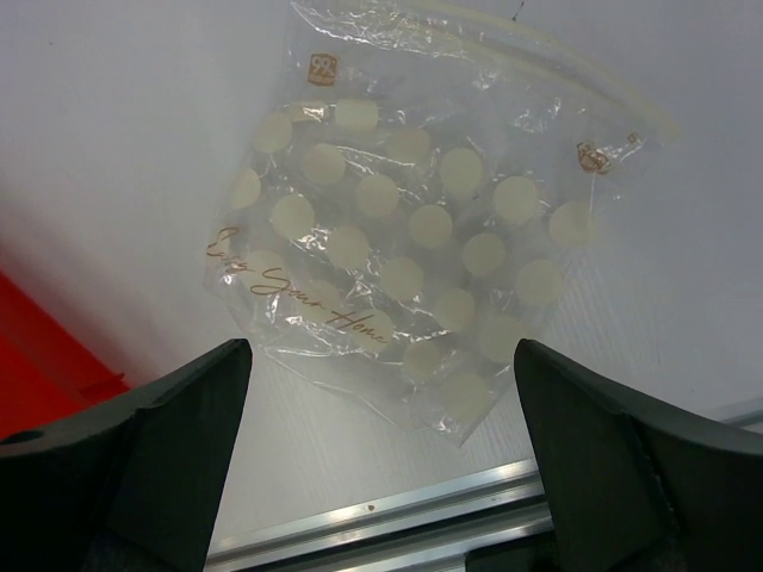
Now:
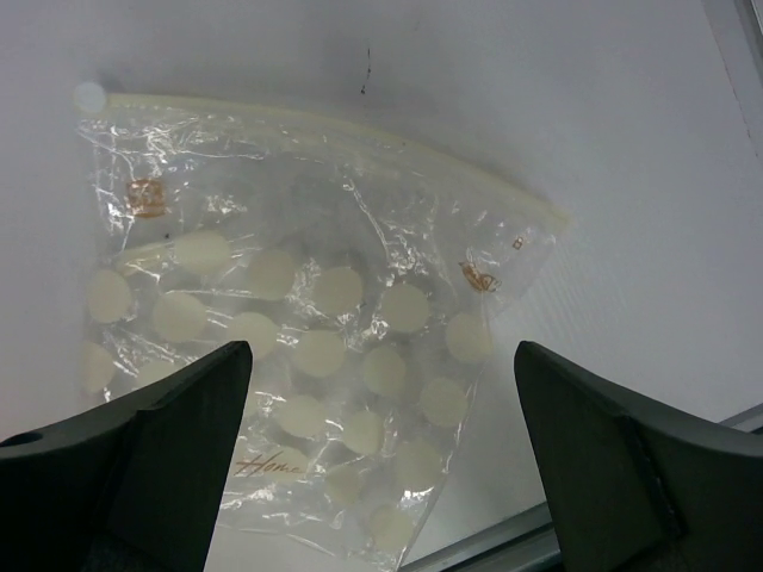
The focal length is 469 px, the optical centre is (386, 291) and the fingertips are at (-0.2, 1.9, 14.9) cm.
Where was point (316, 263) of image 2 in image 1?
[448, 143]
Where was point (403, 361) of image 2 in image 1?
[504, 245]
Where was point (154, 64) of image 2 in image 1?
out of view
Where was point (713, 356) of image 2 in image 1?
out of view
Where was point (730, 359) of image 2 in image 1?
out of view
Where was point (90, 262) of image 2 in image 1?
[266, 108]
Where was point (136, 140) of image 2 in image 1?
[329, 22]
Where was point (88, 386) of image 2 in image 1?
[231, 204]
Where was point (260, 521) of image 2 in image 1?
[336, 378]
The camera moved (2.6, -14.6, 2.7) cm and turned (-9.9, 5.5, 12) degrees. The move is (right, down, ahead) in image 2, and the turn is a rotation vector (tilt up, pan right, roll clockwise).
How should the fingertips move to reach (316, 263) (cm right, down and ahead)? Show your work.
In image 1: (448, 143)
Lens distortion: small
Corrected for the turn = (448, 143) rotated by (9.9, -5.5, -12) degrees = (363, 43)
Shift in y = 43 - 263 = -220 px
Pixels from centre = 43 - 291 = -248 px
Depth = (focal length · move down - pixels from centre · move ahead) / shift = (469 · (-14.6) - (-248) · 2.7) / (-220) = (-6847.4 - (-669.6)) / (-220) = -6177.8 / (-220) = 28.1 cm
Right of the camera = (x - centre x) · depth / focal length = (316 - 386) · 28.1 / 469 = -4.2 cm
Down from the camera = (y - centre y) · depth / focal length = (263 - 291) · 28.1 / 469 = -1.7 cm
Offset = (right, down, depth) - fingertips = (-4.2, -1.7, 28.1) - (-0.2, 1.9, 14.9) = (-4.0, -3.6, 13.2) cm
Between the fingers? no
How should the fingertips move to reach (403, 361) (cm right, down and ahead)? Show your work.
In image 1: (504, 245)
Lens distortion: small
Corrected for the turn = (504, 245) rotated by (9.9, -5.5, -12) degrees = (440, 143)
Shift in y = 143 - 361 = -218 px
Pixels from centre = 143 - 291 = -148 px
Depth = (focal length · move down - pixels from centre · move ahead) / shift = (469 · (-14.6) - (-148) · 2.7) / (-218) = (-6847.4 - (-399.6)) / (-218) = -6447.8 / (-218) = 29.6 cm
Right of the camera = (x - centre x) · depth / focal length = (403 - 386) · 29.6 / 469 = 1.1 cm
Down from the camera = (y - centre y) · depth / focal length = (361 - 291) · 29.6 / 469 = 4.4 cm
Offset = (right, down, depth) - fingertips = (1.1, 4.4, 29.6) - (-0.2, 1.9, 14.9) = (1.3, 2.5, 14.7) cm
Between the fingers? no
